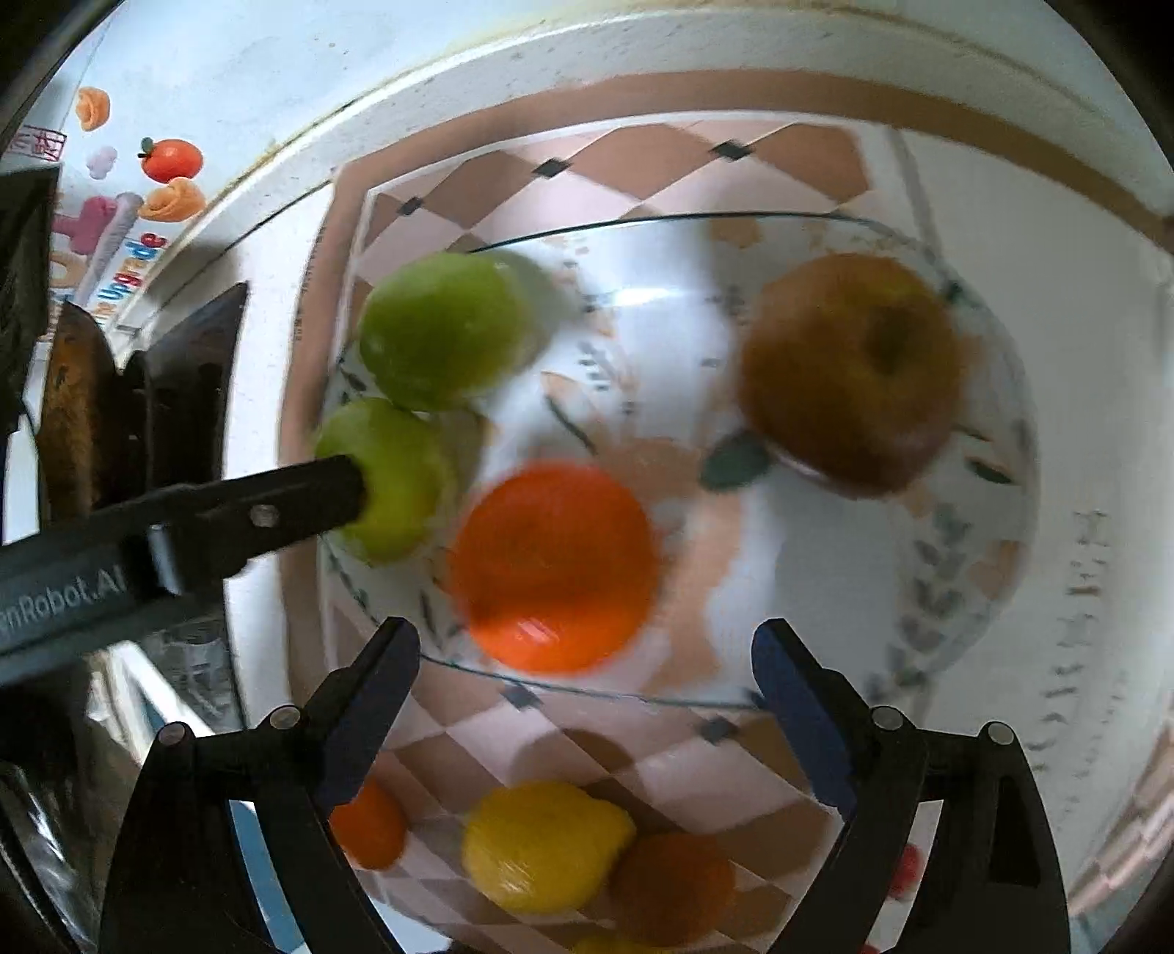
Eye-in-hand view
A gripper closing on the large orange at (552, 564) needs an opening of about 58 mm.
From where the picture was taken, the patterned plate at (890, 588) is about 124 mm away.
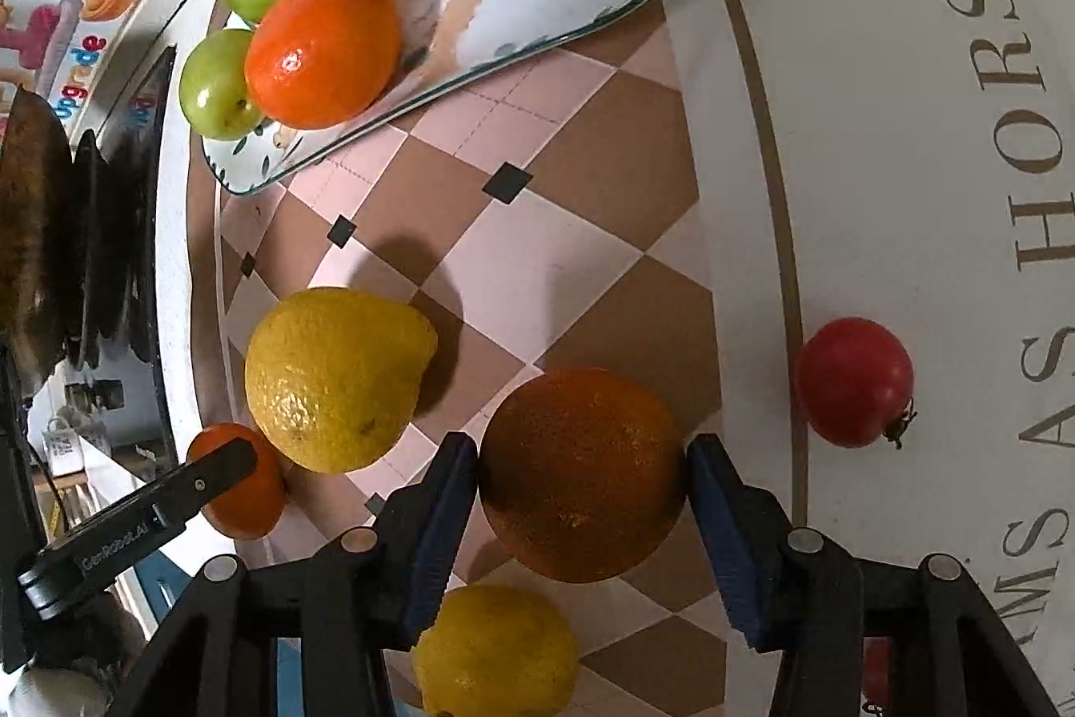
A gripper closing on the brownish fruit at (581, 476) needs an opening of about 47 mm.
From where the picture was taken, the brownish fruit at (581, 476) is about 98 mm away.
